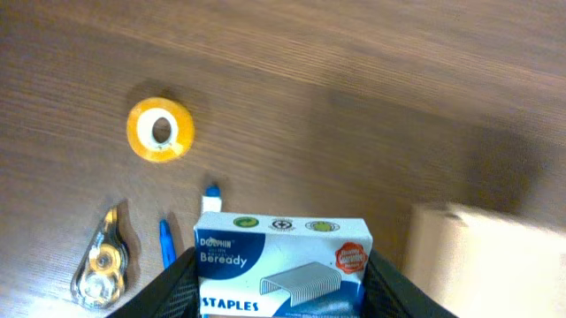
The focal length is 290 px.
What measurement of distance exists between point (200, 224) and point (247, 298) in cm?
2.6

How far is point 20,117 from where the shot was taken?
0.870 ft

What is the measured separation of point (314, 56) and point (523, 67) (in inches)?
7.56

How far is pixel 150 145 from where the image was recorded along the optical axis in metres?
0.248

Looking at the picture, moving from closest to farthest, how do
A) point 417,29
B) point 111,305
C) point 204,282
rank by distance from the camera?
point 204,282 → point 417,29 → point 111,305

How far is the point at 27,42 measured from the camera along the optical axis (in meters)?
0.259

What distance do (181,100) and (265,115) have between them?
7.8 cm

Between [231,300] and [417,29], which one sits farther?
[417,29]

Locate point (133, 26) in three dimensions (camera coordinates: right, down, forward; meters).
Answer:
(-0.135, -0.122, 0.258)

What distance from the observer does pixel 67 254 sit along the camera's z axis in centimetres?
27.7

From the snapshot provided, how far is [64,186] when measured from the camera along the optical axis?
27.1 centimetres

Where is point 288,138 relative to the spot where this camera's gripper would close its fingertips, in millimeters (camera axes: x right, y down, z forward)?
(6, -54, 171)

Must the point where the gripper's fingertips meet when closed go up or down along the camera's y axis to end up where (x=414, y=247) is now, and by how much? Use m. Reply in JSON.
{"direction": "down", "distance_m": 0.051}

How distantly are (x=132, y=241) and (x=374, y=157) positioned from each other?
0.245 metres

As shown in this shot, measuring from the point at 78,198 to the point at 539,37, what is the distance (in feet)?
1.487

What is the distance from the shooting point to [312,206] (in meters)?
0.272

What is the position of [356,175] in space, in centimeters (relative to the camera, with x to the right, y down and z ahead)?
(6.9, 1.4, 26.9)

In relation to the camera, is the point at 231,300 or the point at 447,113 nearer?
the point at 231,300

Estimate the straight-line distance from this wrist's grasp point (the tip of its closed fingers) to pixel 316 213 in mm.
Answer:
181

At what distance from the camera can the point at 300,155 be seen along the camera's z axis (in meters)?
0.268

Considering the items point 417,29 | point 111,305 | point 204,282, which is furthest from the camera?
point 111,305

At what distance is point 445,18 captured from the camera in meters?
0.256

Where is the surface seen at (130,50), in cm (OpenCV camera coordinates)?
(-14.0, -10.0, 26.0)

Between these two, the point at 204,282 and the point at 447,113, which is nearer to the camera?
the point at 204,282

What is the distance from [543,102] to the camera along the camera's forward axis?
0.862 ft

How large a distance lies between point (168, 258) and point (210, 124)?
13.2cm

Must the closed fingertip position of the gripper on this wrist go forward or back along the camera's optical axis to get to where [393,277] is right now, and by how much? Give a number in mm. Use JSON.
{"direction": "back", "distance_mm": 24}
